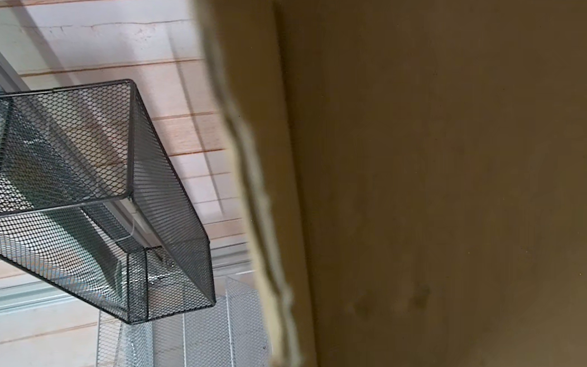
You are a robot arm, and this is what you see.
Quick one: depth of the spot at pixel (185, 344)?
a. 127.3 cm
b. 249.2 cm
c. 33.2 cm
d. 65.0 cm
d
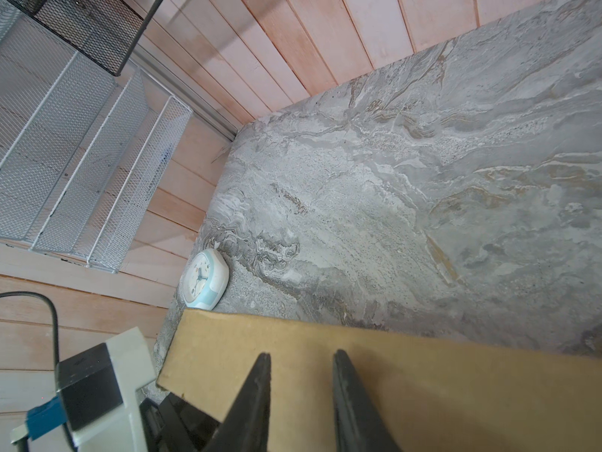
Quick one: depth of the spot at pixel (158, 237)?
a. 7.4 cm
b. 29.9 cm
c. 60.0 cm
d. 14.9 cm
c
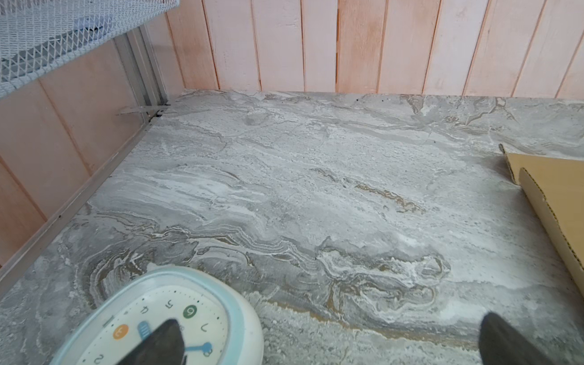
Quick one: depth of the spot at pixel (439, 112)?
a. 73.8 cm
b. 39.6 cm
b
